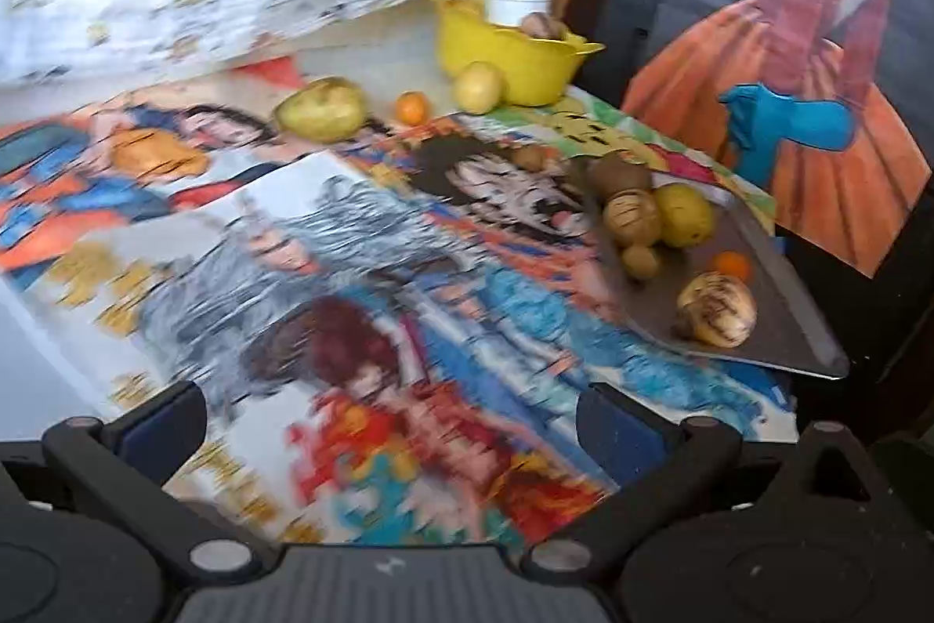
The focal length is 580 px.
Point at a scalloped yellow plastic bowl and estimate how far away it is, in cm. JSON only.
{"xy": [536, 68], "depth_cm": 62.2}
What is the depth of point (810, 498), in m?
0.061
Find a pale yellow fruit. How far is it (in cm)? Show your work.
Position in the image: (479, 85)
Endpoints: (472, 62), (485, 113)
Span in pixels = √((485 − 472)² + (113 − 62)²) = 53 px
Real span ≈ 5.6 cm
Depth = focal length × real span / span in pixels = 580 × 5.6 / 53 = 61.3 cm
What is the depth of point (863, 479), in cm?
6.2
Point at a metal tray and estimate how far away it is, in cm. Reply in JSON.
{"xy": [793, 337], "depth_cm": 36.8}
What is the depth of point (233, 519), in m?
0.168
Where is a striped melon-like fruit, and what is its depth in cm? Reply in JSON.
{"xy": [714, 305], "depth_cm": 31.4}
